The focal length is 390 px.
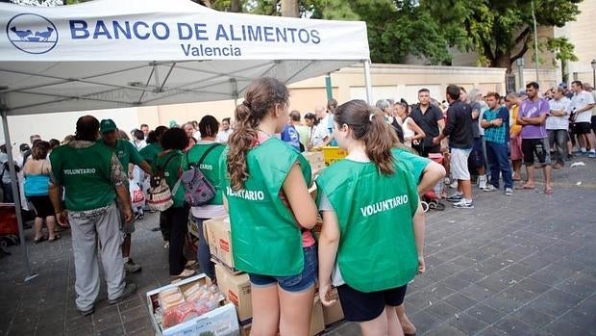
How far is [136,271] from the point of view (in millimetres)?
4922

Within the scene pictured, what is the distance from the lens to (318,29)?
4.36 m

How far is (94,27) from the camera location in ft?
9.93

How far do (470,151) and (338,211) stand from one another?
553 cm

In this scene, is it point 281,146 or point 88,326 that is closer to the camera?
point 281,146

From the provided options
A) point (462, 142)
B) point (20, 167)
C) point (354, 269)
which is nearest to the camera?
point (354, 269)

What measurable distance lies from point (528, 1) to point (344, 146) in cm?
2097

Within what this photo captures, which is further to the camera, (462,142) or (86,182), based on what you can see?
(462,142)

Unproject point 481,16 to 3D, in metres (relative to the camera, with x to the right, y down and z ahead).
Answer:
(9.59, -7.91, 20.30)

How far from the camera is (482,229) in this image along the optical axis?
511cm

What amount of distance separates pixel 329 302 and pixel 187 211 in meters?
2.87

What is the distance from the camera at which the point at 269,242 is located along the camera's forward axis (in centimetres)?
195

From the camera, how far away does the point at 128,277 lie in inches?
188

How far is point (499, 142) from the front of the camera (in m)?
6.89

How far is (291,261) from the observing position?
1932 millimetres

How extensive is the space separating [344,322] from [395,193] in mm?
1773

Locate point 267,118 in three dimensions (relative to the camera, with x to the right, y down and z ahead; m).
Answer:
(-0.16, -0.25, 2.00)

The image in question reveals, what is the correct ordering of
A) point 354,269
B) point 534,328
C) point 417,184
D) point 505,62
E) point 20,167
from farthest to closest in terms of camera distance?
point 505,62 → point 20,167 → point 534,328 → point 417,184 → point 354,269

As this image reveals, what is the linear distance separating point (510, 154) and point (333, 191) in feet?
25.1

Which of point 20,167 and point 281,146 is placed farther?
point 20,167

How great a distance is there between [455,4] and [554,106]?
5.32m

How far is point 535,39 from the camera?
22.3 meters

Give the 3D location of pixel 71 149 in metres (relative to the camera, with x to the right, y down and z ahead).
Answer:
(-2.16, -0.17, 3.70)
